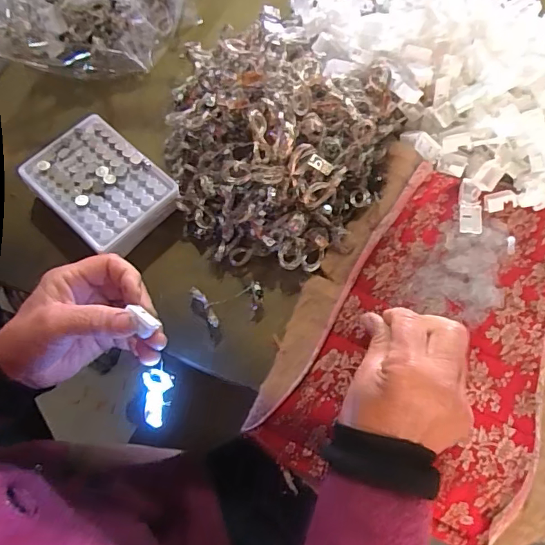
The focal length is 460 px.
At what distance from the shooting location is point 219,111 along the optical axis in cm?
45.1

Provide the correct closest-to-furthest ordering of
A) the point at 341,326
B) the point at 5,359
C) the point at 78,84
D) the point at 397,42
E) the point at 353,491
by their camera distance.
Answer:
the point at 353,491 < the point at 5,359 < the point at 341,326 < the point at 397,42 < the point at 78,84

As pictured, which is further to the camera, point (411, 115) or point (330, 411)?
point (411, 115)

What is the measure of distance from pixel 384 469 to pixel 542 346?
18.4 cm

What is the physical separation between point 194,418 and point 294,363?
77.0cm

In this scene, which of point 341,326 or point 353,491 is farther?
point 341,326

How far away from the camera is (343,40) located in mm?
470

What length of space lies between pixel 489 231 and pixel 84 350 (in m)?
0.384

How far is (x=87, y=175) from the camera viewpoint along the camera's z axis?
17.21 inches

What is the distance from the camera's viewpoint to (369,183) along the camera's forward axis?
0.439 m

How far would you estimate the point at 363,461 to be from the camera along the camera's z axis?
313 mm

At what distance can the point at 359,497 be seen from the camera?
303 millimetres

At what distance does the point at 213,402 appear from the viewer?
1.104 m

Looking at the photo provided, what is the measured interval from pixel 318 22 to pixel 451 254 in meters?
0.283

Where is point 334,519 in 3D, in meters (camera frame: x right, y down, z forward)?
(0.040, 0.161, 0.302)

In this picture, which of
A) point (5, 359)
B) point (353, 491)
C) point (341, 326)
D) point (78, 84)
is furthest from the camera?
point (78, 84)

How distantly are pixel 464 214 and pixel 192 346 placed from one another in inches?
11.11

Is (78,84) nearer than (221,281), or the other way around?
(221,281)

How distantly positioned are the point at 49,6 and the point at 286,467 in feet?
1.661

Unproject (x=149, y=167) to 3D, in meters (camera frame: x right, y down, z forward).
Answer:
(-0.117, -0.100, 0.441)

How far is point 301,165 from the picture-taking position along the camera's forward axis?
410 millimetres

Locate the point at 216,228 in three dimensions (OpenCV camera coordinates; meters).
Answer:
(-0.054, -0.042, 0.442)

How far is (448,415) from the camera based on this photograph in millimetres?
313
